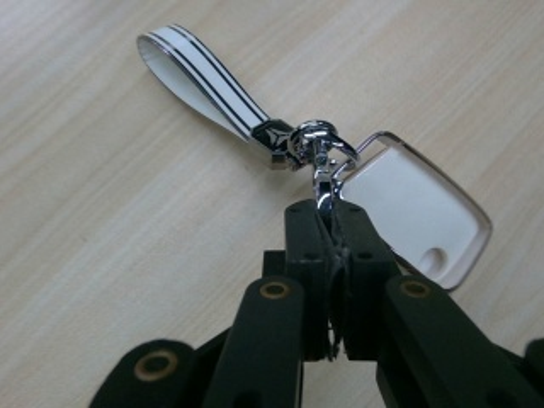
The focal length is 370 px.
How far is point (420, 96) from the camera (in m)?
0.170
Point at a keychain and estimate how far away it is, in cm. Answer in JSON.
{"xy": [434, 225], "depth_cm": 15.4}
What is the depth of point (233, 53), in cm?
17.3
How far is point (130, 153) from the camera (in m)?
0.162
